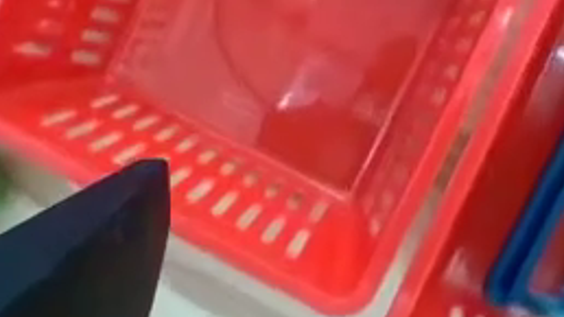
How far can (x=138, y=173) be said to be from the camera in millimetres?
103

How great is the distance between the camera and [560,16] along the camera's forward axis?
0.20 metres

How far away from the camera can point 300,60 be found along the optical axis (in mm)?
216

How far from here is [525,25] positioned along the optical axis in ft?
0.49

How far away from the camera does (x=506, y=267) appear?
187 mm

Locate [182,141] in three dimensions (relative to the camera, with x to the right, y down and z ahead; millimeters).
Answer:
(-29, -6, 214)

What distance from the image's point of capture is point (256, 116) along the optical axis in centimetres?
22.1

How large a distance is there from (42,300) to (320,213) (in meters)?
0.14

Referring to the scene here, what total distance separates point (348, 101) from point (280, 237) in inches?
2.07

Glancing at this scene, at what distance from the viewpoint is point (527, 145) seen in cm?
20.1

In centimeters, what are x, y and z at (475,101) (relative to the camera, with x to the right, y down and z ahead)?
(4.6, -1.3, 16.5)

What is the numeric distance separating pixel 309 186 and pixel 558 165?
73mm

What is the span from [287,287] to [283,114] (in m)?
0.07

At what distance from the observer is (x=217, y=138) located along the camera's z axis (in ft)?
0.73

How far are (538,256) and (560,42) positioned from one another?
6.2cm

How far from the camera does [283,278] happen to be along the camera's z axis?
16.7 cm

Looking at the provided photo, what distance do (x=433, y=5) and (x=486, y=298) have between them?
0.277ft

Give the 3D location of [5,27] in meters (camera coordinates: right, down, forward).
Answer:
(-0.068, -0.033, 0.179)
